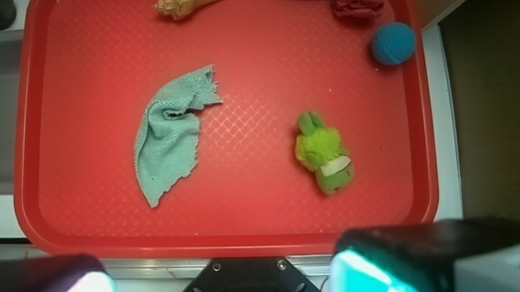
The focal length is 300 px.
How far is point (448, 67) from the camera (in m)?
0.31
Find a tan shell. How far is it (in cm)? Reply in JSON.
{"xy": [187, 3], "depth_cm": 28.5}
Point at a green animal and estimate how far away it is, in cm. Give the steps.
Location: (324, 152)
Edge pixels: (298, 120), (347, 184)
Span in pixels = sqrt((347 - 298)^2 + (184 - 120)^2) = 81 px
Actual span ≈ 7.2 cm
Distance = focal length * actual span / span in pixels = 300 * 7.2 / 81 = 26.7 cm
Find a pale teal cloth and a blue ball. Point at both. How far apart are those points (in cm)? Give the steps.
Pale teal cloth: at (170, 132), depth ≈ 27.4 cm
Blue ball: at (393, 43), depth ≈ 28.2 cm
Difference in the image plane ≈ 23.2 cm
Depth difference = 28.2 - 27.4 = 0.8 cm
Distance = sqrt(difference in the image plane^2 + depth difference^2) = sqrt(23.2^2 + 0.8^2) = 23.2 cm
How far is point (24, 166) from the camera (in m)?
0.27
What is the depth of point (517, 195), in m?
0.23
